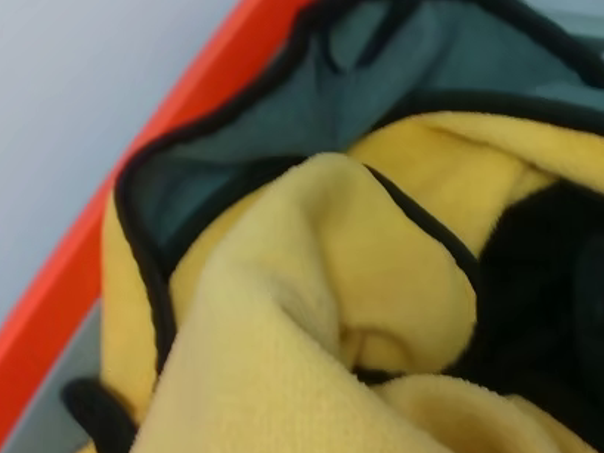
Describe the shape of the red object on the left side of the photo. It is a long, straight strip.
What's the straight distance from the towel located at [304, 353] over to pixel [87, 334] (centimetres)? Tell me briefly. Roughly 15.2 cm in a straight line.
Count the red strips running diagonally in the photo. One red strip
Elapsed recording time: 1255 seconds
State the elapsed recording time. The elapsed recording time is 1255 seconds.
Estimate the distance from the camera to pixel [383, 46]. [centimetres] Answer in a sentence. The depth is 35.9 cm.
What's the additional depth of pixel [87, 334] compared with pixel [343, 325] (centimetres)? Tell me briefly. Something like 4.6 cm.
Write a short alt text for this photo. Crumpled soft yellow and grey fabric with black edging lies beside a red strip.
Which of the towel located at [304, 353] and pixel [206, 139] is at the greater distance from the camera? Answer in a sentence. I think pixel [206, 139].
